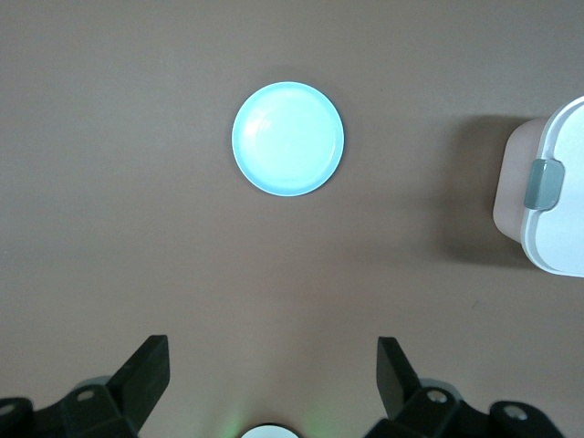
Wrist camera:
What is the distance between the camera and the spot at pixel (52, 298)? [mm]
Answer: About 674 millimetres.
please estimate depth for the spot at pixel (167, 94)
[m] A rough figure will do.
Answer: Approximately 0.59 metres.
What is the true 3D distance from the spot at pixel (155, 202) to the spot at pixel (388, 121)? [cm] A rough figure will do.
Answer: The distance is about 43 centimetres.
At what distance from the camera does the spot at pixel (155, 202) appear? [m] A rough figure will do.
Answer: I'd estimate 0.63 metres.
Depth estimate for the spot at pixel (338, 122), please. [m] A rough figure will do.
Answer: It's roughly 0.58 metres from the lens.
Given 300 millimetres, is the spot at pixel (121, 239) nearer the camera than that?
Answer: Nope.
